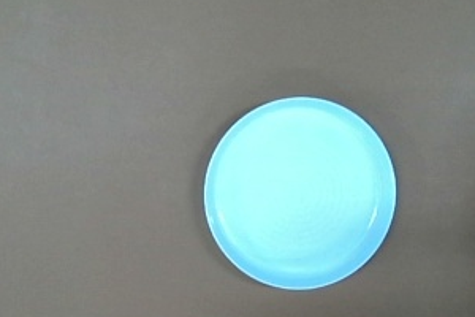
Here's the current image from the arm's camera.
Please tell me the depth of the blue plate as seen from the camera. 23.9 inches.
i wonder if the blue plate is wider than 10 inches No.
